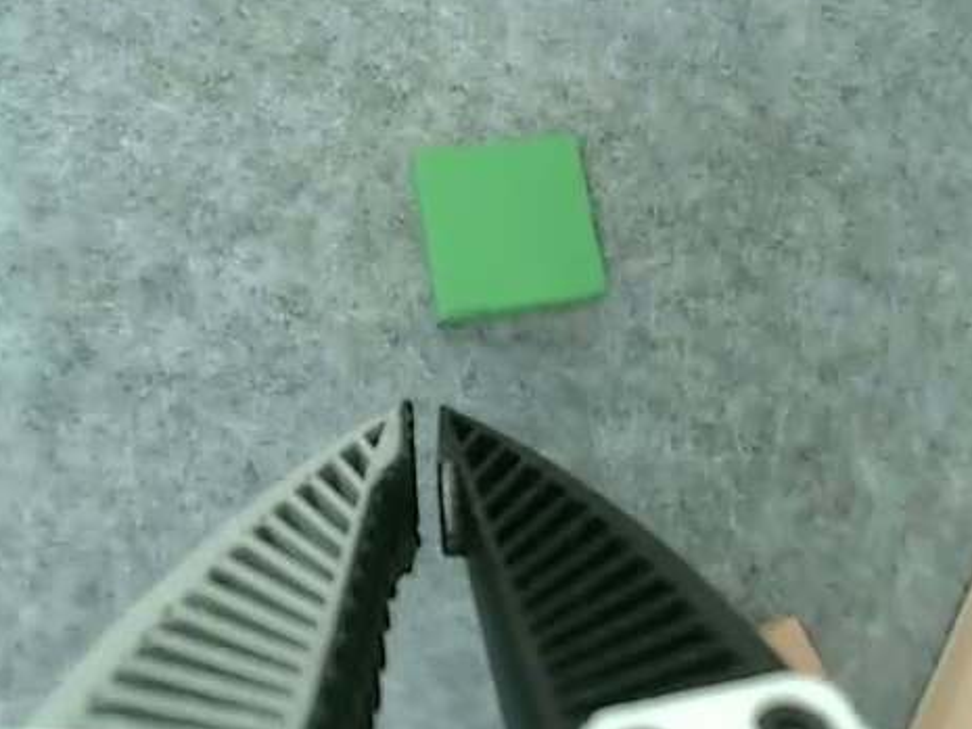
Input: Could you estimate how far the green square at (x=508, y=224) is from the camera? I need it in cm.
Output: Approximately 17.3 cm.
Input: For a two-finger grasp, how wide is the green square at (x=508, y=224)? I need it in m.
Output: Approximately 0.032 m.
